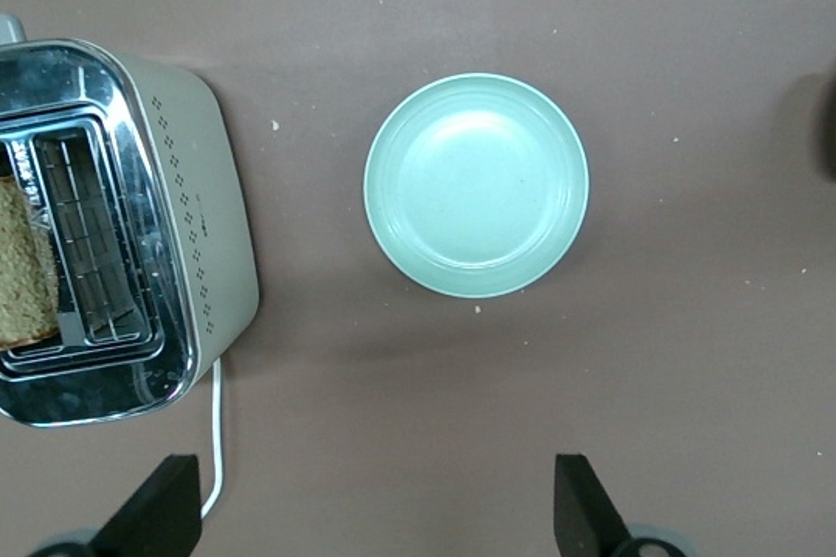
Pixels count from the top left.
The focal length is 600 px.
Does the toaster located at (114, 146) lie more than 0.7 meters away from the gripper's fingertips in a direct line? Answer yes or no. no
Toward which side of the frame must the toaster located at (114, 146) be moved to get to the mint-green plate located at (476, 171)? Say left or right. right
Hey, can you tell me whether the mint-green plate located at (476, 171) is closer to the camera or farther from it than the toaster located at (114, 146)? farther
